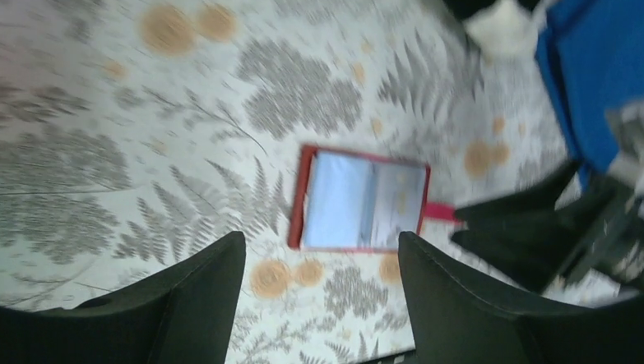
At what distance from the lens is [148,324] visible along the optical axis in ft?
0.22

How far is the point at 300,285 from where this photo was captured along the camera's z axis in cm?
36.1

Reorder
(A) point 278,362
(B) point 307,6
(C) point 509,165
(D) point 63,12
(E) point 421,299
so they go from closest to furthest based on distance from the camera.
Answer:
1. (E) point 421,299
2. (D) point 63,12
3. (B) point 307,6
4. (A) point 278,362
5. (C) point 509,165

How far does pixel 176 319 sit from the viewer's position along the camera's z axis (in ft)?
0.27

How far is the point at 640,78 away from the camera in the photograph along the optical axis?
51.2cm

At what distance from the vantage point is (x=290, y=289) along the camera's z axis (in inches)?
14.07

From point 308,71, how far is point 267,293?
0.721ft

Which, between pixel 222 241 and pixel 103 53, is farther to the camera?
pixel 103 53

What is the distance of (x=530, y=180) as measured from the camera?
1.588 feet

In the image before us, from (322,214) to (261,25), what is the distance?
0.18 meters

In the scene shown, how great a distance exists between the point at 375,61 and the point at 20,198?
0.33 m

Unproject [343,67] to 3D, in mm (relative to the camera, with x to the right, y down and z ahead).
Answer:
(21, -114, 355)

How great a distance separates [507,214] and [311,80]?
22.8 cm

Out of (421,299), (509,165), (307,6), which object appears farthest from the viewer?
(509,165)

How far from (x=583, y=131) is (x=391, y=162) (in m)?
0.32

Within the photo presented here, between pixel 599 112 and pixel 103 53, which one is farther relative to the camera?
pixel 599 112

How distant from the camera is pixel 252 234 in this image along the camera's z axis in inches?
13.20

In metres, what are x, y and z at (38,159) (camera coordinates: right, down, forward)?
(-0.212, -0.016, 0.265)

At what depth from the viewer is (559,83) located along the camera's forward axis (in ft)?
1.55

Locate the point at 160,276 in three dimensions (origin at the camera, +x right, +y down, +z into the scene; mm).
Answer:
(-43, 25, 94)

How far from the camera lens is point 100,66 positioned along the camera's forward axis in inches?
10.81

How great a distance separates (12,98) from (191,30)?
13.7 cm

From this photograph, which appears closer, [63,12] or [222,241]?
[222,241]
